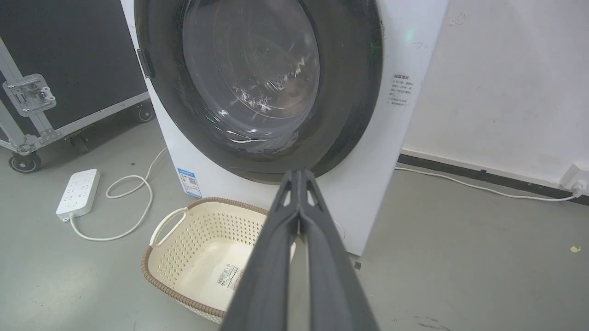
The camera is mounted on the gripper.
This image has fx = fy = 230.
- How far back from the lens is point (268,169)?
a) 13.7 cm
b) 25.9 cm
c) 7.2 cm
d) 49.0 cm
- d) 49.0 cm
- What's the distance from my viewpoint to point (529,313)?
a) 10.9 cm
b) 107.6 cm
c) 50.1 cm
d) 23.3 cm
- c) 50.1 cm
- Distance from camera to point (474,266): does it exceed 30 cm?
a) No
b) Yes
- b) Yes
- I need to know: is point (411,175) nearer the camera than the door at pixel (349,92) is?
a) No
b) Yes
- a) No
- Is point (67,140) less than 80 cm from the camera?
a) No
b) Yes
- a) No
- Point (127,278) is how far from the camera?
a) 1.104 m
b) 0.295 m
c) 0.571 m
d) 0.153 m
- c) 0.571 m
